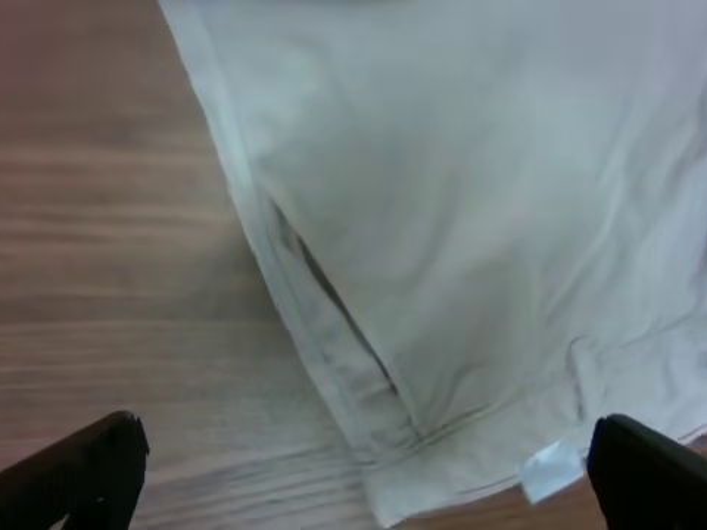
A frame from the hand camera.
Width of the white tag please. The white tag has a width of 1.5 in.
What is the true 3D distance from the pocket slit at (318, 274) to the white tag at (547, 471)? The estimated distance from the white tag to the pocket slit is 7.0 in.
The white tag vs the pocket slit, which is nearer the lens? Of the white tag and the pocket slit, the one in front from the camera's view is the pocket slit.
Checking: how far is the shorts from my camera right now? The shorts appear at a camera distance of 9.6 in.
